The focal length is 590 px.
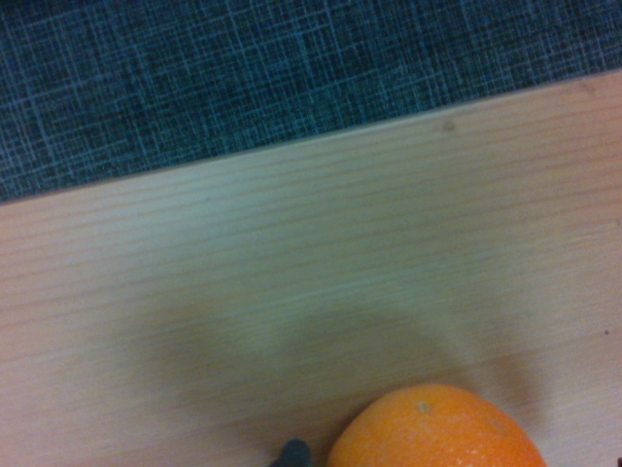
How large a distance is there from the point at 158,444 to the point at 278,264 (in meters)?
0.056

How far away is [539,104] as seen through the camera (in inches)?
6.31

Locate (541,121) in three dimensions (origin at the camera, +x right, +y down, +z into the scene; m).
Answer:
(0.062, -0.029, 0.161)

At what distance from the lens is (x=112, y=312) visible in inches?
5.99

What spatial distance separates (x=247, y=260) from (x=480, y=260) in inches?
2.47

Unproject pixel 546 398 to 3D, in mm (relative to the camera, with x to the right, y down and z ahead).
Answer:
(64, 46, 162)

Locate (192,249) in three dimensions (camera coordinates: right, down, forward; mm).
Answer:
(-31, 6, 153)

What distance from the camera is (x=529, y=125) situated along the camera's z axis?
6.31 inches

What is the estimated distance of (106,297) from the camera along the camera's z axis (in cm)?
15.2

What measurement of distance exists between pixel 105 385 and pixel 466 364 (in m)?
0.095

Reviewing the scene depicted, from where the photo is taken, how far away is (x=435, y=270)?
15.9 cm

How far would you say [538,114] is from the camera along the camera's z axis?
160 millimetres

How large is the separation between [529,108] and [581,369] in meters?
0.072

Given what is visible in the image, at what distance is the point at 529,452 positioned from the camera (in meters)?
0.130

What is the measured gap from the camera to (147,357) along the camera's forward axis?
153 mm

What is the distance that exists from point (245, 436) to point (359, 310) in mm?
44

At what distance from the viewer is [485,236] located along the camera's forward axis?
0.160 meters

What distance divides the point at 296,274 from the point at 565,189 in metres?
0.076
